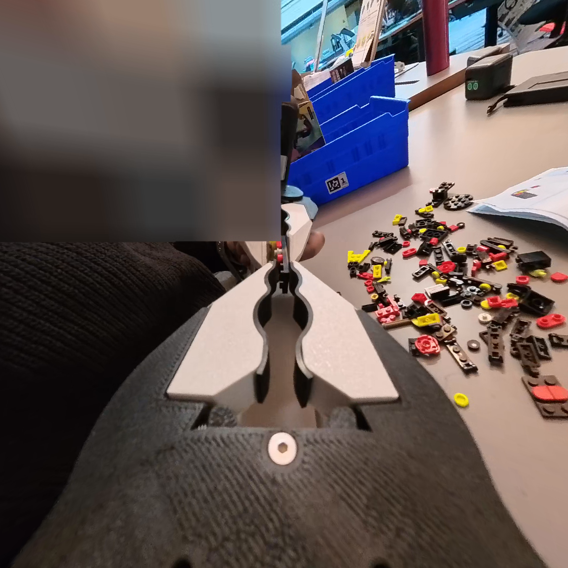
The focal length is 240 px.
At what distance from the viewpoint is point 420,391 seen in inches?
2.56

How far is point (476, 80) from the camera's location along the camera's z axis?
0.50 meters

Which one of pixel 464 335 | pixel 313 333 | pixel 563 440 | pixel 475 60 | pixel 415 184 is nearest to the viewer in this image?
pixel 313 333

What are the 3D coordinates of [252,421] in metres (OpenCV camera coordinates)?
(-0.030, 0.129, 0.224)

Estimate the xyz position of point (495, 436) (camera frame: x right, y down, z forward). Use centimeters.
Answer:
(13.0, 9.3, 14.6)

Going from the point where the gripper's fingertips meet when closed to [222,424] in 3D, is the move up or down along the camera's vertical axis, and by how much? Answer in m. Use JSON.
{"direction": "down", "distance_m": 0.048}

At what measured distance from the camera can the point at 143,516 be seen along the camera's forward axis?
0.135 ft

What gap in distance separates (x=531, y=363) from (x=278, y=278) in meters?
0.18

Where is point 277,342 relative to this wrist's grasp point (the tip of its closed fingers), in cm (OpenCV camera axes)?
(-0.7, 8.3, 12.8)

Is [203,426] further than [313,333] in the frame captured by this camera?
No

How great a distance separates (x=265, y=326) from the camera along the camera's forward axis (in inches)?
12.15

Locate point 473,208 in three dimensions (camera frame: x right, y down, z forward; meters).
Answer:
(0.231, -0.092, 0.291)

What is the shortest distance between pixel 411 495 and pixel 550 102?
0.62m

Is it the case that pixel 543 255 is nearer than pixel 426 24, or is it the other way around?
pixel 543 255

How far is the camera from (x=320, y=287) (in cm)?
10.7

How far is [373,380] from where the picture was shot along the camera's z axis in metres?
0.07

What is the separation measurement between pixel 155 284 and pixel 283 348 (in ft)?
0.48

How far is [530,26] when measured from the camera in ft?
6.95

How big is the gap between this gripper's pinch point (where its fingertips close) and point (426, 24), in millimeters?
991

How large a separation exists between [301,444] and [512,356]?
200 millimetres

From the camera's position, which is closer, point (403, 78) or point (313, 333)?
point (313, 333)

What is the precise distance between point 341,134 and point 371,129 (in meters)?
0.21

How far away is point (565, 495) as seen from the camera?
0.12m

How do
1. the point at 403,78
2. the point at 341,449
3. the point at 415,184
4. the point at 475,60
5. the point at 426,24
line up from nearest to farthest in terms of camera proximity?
1. the point at 341,449
2. the point at 415,184
3. the point at 475,60
4. the point at 426,24
5. the point at 403,78

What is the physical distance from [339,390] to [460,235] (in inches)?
11.39

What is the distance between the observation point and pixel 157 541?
0.126 feet

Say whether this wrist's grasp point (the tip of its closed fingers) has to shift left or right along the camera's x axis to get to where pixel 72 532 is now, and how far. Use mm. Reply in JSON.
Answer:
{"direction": "left", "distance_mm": 37}
